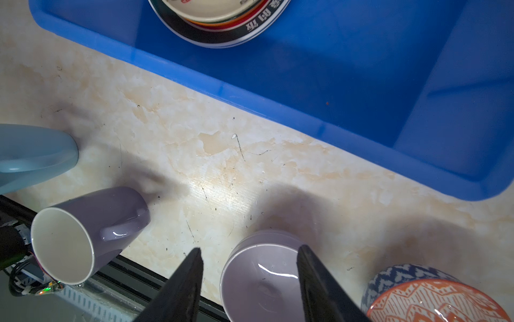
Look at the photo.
Input: Taking the plate at pixel [207, 38] as reference, does the bright blue plastic bin at pixel [389, 77] lie to the right or left of it in the picture?
(A) right (B) left
Output: A
Input: Which way, left or right, should the bright blue plastic bin at pixel [389, 77] be dragged across the image to reach the plain lavender ceramic bowl at pixel [259, 284]?
(A) right (B) left
Output: B
Input: Direction in the image for moving the plain lavender ceramic bowl at pixel [259, 284] to the plate at pixel [207, 38]? Choose up or down.
(A) down (B) up
Output: B
